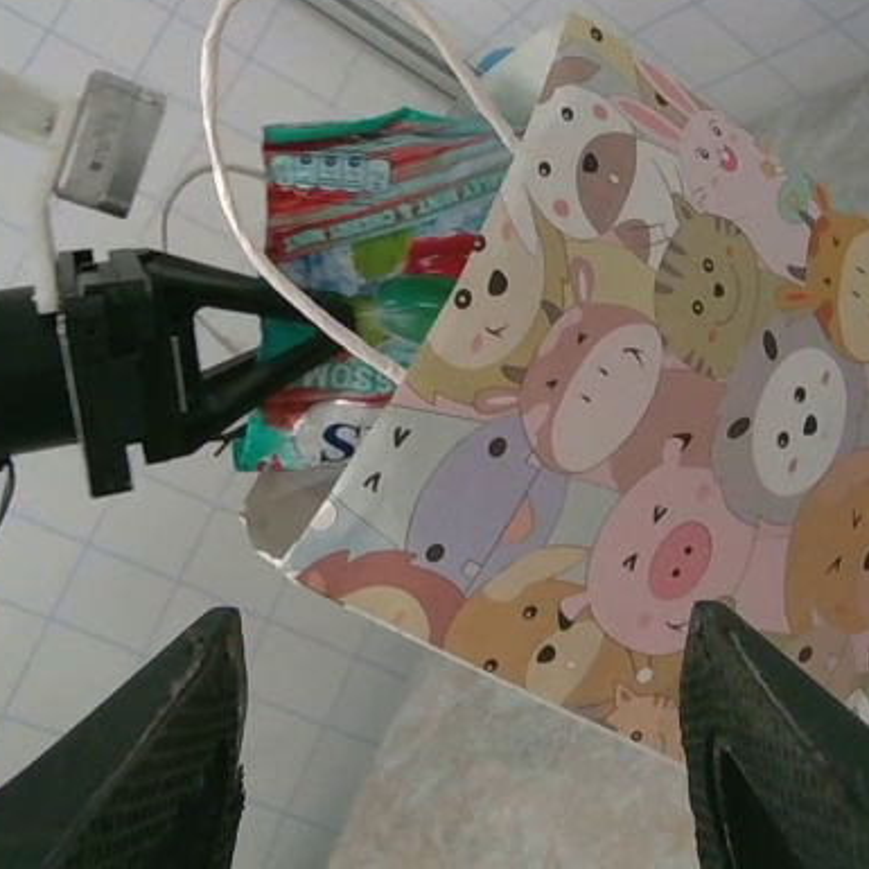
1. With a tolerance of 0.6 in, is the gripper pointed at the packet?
no
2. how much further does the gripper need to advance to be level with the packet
~8.5 in
